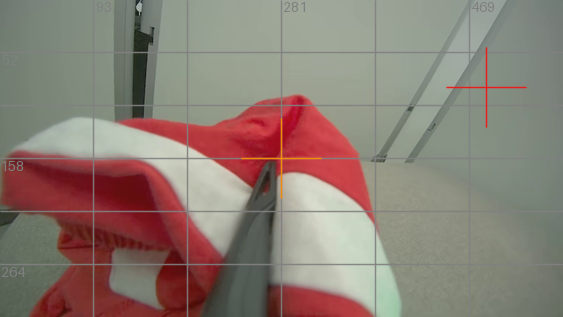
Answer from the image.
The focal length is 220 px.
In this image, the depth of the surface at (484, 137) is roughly 0.711 m.
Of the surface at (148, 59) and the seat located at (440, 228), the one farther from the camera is the surface at (148, 59).
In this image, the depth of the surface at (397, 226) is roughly 0.329 m.
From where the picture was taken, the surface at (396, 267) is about 0.255 m away.
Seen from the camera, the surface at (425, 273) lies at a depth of 0.261 m.
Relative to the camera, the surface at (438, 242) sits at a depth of 0.325 m.
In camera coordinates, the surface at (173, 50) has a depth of 0.453 m.
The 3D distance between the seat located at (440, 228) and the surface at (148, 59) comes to 0.645 m.
